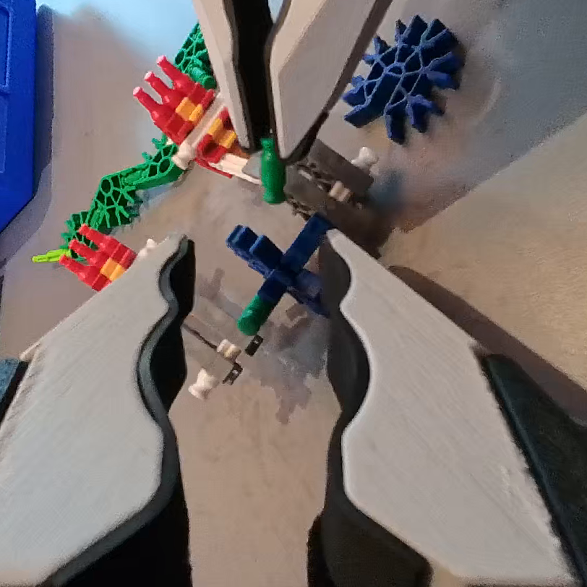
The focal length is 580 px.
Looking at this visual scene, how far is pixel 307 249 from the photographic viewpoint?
0.500ft

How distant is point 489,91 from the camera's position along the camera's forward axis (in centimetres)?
16.0

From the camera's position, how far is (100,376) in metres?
0.09

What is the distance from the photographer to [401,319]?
0.10 meters

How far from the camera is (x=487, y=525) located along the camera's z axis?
6.9 centimetres

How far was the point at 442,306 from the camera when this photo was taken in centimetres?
15.5
